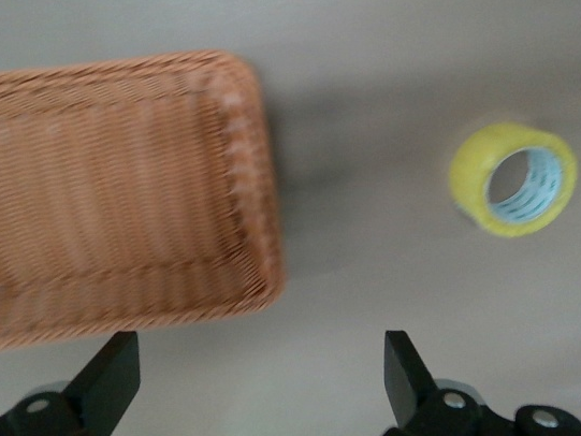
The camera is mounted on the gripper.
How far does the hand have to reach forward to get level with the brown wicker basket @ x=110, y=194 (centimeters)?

25.0 cm

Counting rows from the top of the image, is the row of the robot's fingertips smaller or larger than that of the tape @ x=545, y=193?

larger

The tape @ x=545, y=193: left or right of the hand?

right

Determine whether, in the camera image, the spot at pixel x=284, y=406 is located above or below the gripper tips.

below

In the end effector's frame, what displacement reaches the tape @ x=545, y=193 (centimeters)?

right by 27.3 cm, up by 2.8 cm, forward by 26.4 cm

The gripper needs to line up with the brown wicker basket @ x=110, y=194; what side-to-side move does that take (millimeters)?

left by 167 mm

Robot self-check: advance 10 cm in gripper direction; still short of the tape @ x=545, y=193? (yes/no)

yes

